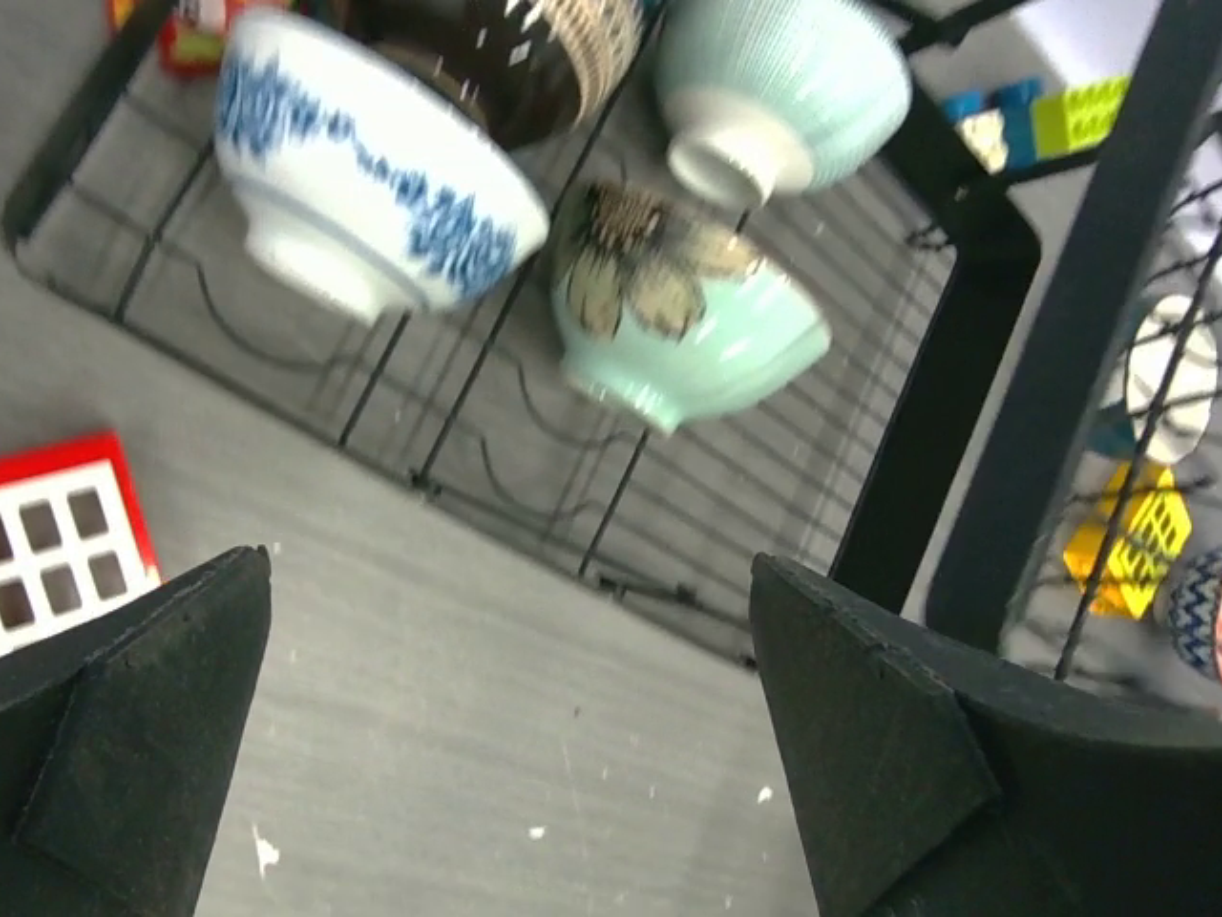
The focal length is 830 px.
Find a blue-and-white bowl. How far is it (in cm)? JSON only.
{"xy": [394, 209], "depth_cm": 23.1}
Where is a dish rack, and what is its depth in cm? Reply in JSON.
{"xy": [810, 478], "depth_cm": 46.5}
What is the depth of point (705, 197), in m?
0.383
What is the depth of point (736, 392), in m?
0.311
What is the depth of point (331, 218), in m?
0.234
